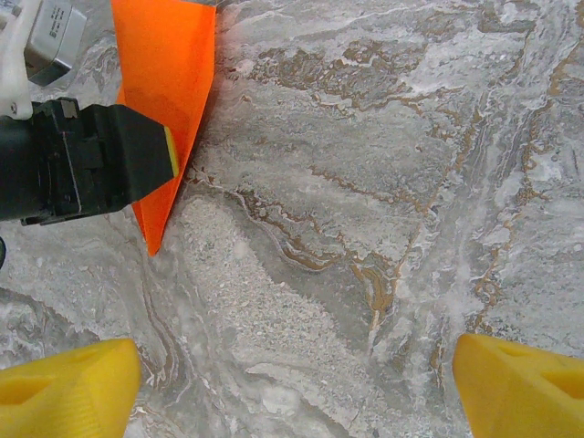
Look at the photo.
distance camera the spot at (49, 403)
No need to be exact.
~0.06 m

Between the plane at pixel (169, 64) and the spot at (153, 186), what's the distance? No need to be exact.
~0.11 m

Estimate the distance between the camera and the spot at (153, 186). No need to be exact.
~0.22 m

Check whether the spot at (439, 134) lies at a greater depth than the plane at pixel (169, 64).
Nope

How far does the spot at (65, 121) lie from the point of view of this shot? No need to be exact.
~0.18 m

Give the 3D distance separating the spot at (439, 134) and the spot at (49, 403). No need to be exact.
~0.18 m

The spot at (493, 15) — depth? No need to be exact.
~0.18 m

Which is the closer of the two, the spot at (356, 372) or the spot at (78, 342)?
The spot at (356, 372)

